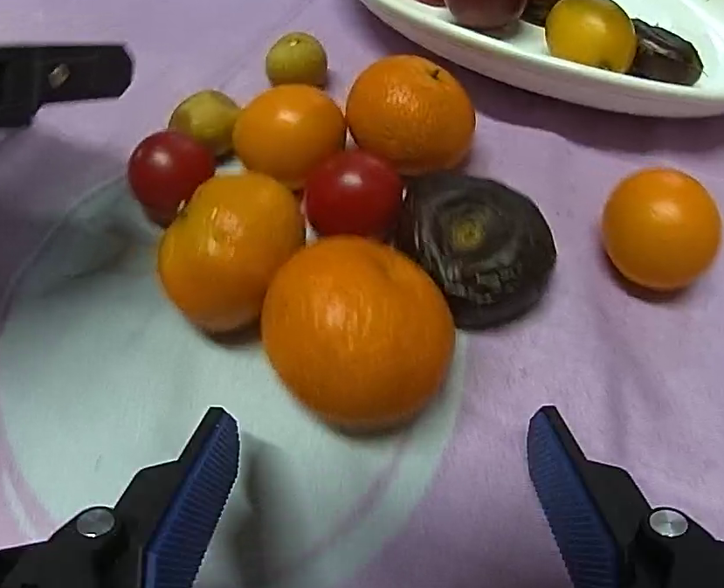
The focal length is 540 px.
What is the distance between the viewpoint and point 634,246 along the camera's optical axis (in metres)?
0.142

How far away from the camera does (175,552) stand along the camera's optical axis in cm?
7.8

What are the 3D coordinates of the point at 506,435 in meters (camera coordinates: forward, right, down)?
(0.134, 0.038, 0.037)

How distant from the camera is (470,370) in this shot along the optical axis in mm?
145

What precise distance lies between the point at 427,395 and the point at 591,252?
0.275 ft

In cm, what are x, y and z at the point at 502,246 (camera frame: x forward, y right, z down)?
(14.0, 3.8, -1.3)

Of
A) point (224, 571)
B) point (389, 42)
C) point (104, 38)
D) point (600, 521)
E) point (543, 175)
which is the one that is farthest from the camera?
point (104, 38)

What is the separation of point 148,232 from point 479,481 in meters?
0.132

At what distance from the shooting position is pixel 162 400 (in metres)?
0.141

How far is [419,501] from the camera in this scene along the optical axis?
12.6 cm

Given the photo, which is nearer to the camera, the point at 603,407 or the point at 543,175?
the point at 603,407

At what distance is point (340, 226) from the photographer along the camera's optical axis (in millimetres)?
154

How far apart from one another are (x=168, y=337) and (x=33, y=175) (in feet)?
0.372

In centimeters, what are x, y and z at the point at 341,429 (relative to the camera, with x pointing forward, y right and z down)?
(13.7, -0.6, 3.5)

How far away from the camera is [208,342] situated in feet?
0.497

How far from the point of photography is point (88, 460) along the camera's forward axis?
0.427 feet

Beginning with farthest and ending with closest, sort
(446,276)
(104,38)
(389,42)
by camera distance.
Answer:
1. (104,38)
2. (389,42)
3. (446,276)

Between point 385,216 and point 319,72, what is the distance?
0.086 meters

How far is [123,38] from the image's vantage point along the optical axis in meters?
0.248

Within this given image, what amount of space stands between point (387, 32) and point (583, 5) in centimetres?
9.5

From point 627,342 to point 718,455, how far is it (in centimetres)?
4.5

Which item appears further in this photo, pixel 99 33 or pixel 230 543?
pixel 99 33

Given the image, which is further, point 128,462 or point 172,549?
point 128,462
